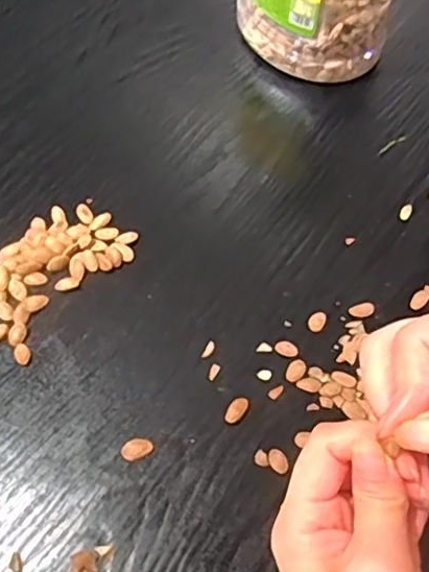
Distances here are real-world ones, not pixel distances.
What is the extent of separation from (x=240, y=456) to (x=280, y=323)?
8.2 cm

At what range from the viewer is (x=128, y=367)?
342 mm

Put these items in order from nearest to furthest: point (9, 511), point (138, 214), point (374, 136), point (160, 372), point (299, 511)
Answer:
point (299, 511), point (9, 511), point (160, 372), point (138, 214), point (374, 136)

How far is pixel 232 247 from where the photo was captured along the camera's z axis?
38.2 centimetres

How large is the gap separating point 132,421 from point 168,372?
3.4cm

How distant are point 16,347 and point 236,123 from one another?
21.2 cm

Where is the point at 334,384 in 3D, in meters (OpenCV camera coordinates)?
(0.067, 0.056, 0.332)

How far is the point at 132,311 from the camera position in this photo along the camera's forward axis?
35.9 cm

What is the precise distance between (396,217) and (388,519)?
0.22 meters

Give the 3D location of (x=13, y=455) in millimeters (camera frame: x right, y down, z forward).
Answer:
(-106, 90, 318)

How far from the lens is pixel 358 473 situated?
0.24 meters

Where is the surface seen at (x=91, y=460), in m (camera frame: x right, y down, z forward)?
(-0.064, 0.093, 0.316)

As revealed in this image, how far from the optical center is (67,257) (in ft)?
1.22

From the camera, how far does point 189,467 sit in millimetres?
313

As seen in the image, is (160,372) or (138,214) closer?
(160,372)

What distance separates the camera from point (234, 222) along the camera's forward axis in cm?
39.2

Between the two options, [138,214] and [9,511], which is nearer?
[9,511]

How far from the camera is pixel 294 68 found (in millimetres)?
449

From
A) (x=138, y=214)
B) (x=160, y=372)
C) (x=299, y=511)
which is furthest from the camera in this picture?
(x=138, y=214)

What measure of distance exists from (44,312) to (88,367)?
4.3 cm

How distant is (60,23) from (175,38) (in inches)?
3.49

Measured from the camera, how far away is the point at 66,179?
16.11 inches
